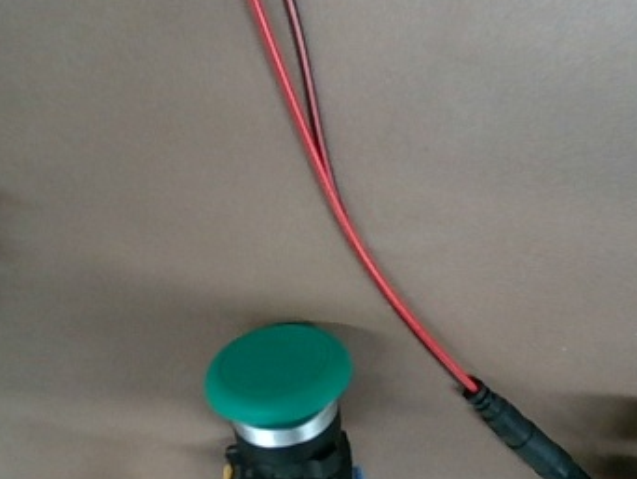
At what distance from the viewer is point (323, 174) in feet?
0.612

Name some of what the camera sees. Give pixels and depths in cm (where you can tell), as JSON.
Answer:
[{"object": "red wire", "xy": [371, 265]}, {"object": "green-capped button", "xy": [284, 457], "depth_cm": 18.7}]

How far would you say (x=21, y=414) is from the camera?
8.30 inches

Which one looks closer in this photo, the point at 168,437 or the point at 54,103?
the point at 54,103

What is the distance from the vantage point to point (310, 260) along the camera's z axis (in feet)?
0.650

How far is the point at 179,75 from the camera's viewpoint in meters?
0.178

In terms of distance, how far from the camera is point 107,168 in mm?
185

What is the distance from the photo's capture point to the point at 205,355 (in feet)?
0.681

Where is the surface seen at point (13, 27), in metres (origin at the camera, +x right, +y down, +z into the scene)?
(-0.071, -0.050, 0.172)

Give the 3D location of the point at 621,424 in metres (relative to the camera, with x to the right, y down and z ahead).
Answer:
(0.096, 0.058, 0.224)

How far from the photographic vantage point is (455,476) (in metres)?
0.228

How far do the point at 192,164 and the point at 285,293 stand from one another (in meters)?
0.044

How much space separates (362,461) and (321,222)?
8.1 centimetres

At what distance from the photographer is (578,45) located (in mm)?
181

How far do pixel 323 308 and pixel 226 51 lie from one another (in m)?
0.075

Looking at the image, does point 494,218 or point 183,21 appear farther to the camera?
point 494,218

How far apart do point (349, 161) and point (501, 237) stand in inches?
1.89

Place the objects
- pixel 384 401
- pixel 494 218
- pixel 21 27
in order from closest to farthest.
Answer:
1. pixel 21 27
2. pixel 494 218
3. pixel 384 401
